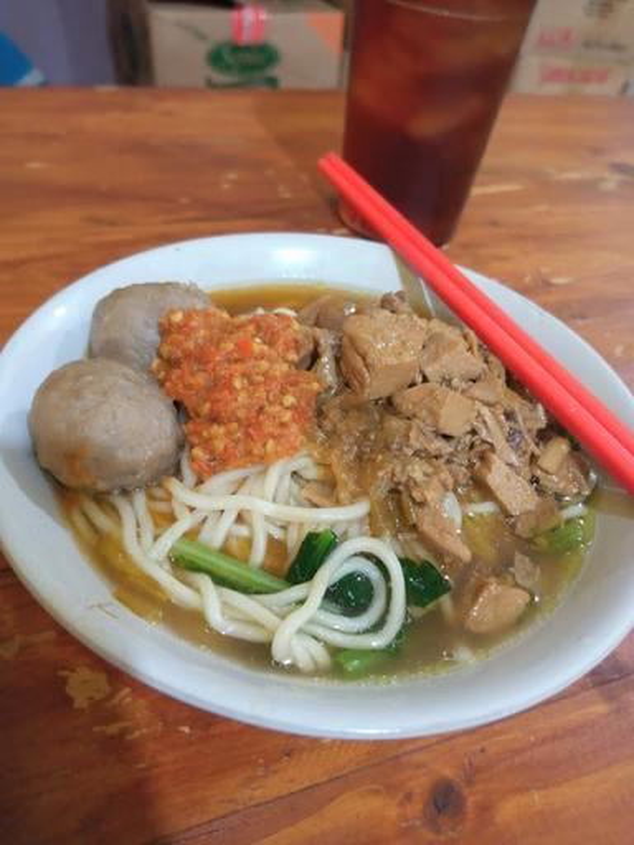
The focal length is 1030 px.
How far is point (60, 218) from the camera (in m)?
0.403
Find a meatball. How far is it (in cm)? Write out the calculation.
Position in the image: (104, 426)
Edges: (32, 405), (179, 449)
Apparent size = √((179 - 32)² + (449 - 405)²) = 153 px
Physical size ≈ 4.1 cm
Distance = focal length · physical size / apparent size = 1030 · 4.1 / 153 = 27.6 cm
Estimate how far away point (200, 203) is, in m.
0.428
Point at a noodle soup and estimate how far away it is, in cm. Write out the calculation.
Position in the image: (352, 492)
Edges: (60, 487), (590, 512)
Apparent size = √((590 - 60)² + (512 - 487)²) = 531 px
Physical size ≈ 15.5 cm
Distance = focal length · physical size / apparent size = 1030 · 15.5 / 531 = 30.1 cm
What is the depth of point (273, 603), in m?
0.286
